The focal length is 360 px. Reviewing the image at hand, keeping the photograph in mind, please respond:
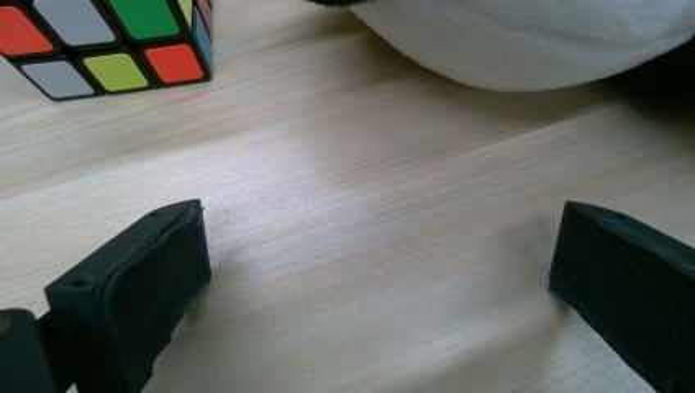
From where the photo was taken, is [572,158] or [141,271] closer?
[141,271]

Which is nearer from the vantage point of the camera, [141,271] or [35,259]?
[141,271]

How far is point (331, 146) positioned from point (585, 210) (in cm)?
7.1

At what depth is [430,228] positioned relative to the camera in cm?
10.3

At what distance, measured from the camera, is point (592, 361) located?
0.09 metres

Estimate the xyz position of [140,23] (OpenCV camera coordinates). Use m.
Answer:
(-0.060, -0.050, 0.102)

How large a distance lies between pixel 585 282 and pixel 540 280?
2.1 centimetres

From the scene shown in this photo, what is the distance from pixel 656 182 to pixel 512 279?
5.9 centimetres

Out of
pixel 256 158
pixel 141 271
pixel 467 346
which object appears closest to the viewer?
pixel 141 271

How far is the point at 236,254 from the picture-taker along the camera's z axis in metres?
0.10

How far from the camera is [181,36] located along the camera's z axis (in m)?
0.11

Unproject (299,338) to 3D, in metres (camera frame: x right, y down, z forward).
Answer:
(-0.012, 0.036, 0.091)

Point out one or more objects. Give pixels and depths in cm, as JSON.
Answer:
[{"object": "cube", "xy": [115, 41], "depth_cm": 10.6}]

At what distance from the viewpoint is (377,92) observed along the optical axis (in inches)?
4.93

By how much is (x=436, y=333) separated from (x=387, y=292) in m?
0.02

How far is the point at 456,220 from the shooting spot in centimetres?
10.5

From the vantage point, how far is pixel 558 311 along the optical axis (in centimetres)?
9.3

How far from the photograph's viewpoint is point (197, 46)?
0.373 ft
